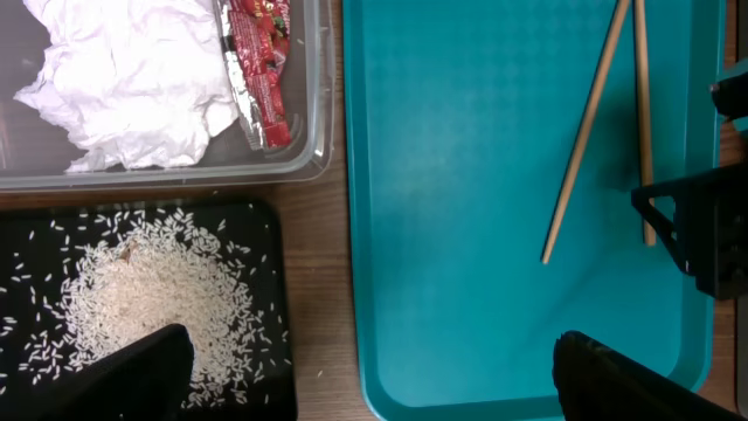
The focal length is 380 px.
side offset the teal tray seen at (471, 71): 7.8 centimeters to the right
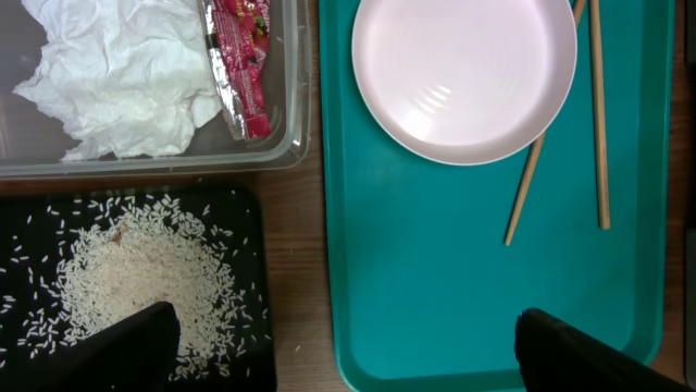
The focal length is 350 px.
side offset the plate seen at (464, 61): 9.9 centimeters to the right
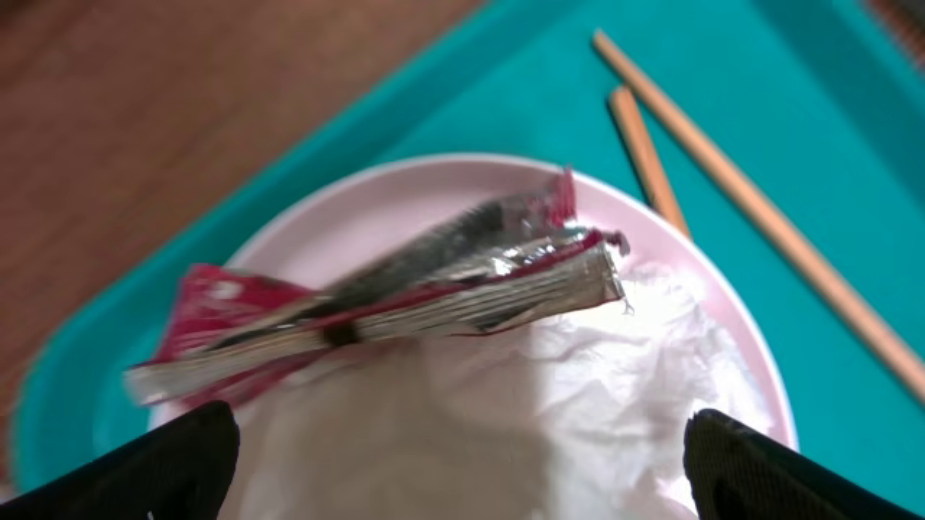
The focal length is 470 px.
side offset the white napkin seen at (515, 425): 1.7 centimeters to the right
